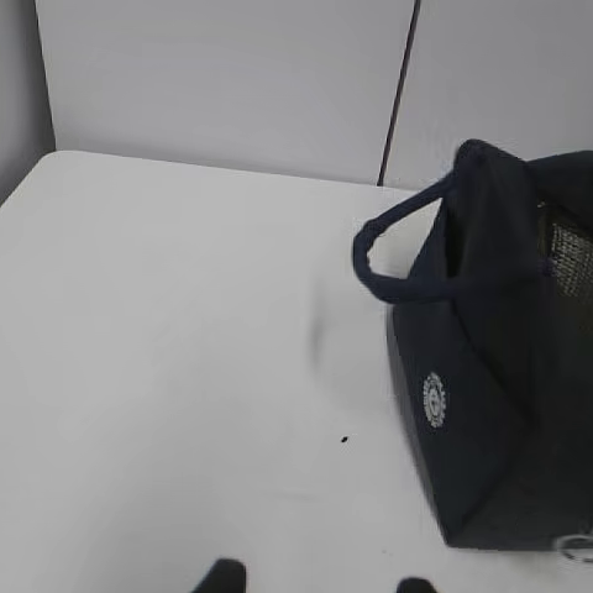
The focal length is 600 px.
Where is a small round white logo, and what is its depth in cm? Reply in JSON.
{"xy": [433, 386], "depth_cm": 39.6}
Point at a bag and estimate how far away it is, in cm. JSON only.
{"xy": [520, 336], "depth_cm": 31.1}
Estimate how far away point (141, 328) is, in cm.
47.4
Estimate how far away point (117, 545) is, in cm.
35.4
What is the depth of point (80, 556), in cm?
34.8
